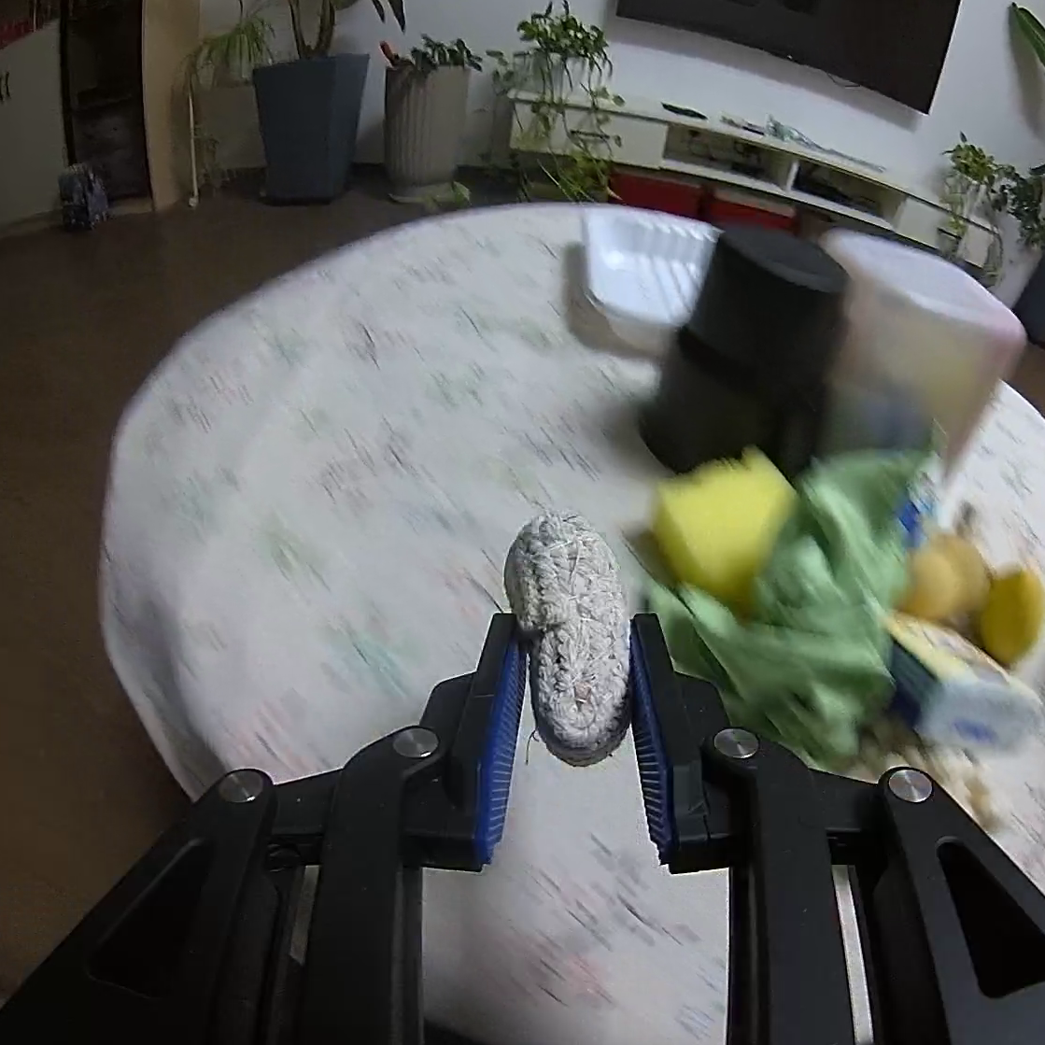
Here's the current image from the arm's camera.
Ignoring how they appear in the image, which is bigger: the cream loop scrubber or the black canister? Answer: black canister
Which way must the black canister move to reach the cream loop scrubber, left or right? Answer: left
Toward the yellow sponge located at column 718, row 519: does the cream loop scrubber go closer to the camera or farther from the camera? Answer: farther
Is the cream loop scrubber a place that the black canister reaches by moving closer to the camera or farther from the camera? Answer: closer
Tell me: right or left, which way does the yellow sponge have to move to be centred across the width of the photo? Answer: left
To get the black canister onto the cream loop scrubber, is the required image direction down or up? Answer: down
